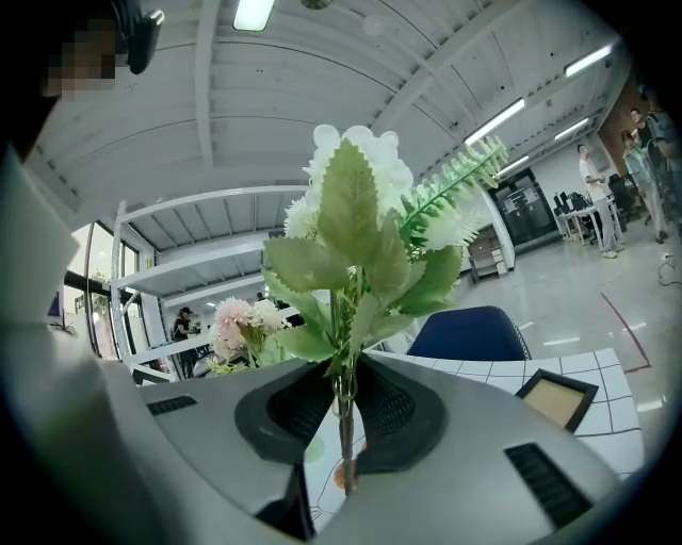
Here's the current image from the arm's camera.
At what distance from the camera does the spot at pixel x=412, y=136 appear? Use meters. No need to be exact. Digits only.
1.99
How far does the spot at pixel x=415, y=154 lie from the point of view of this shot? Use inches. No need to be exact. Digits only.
97
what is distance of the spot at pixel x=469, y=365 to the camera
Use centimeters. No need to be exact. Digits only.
28
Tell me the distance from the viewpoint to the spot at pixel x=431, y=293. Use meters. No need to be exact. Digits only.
0.09
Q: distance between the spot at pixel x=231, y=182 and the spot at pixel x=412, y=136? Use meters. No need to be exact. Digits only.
2.75
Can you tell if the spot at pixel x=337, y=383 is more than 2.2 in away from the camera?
yes
